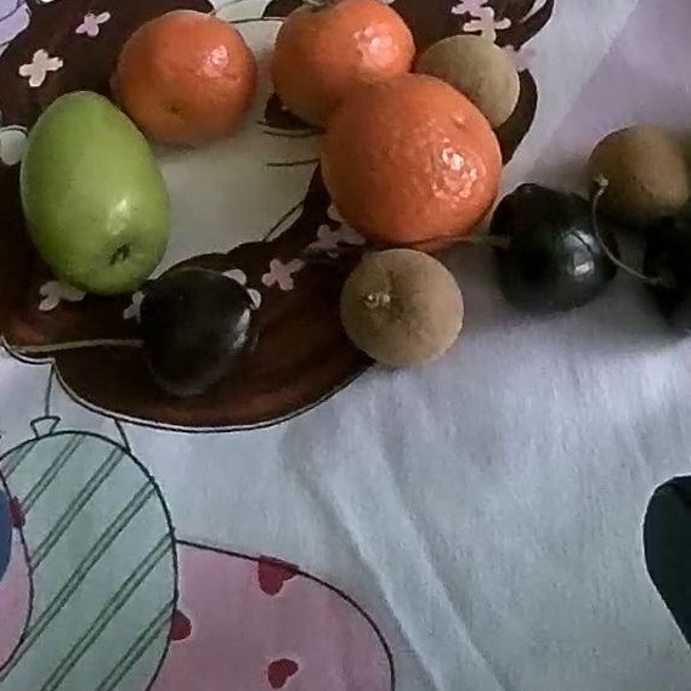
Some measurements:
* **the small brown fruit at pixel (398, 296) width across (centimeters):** 2.6
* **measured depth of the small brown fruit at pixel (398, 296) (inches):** 6.1
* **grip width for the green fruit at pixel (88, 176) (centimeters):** 3.5
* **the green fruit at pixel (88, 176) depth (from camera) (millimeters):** 170
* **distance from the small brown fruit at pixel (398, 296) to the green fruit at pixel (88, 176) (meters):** 0.079
